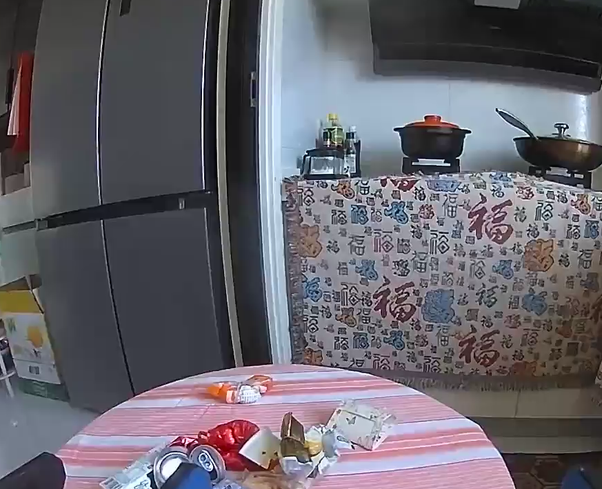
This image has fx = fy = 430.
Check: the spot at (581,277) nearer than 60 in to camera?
Yes.
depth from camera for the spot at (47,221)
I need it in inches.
Looks like 50.5 in.
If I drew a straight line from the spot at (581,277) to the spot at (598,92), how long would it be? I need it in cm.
Around 87.9 cm, point to point.
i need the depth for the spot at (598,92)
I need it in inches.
The spot at (598,92) sits about 49.1 in away.
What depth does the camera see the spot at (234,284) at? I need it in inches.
Close to 43.5 in.
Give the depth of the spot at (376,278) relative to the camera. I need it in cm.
Around 104.1 cm.
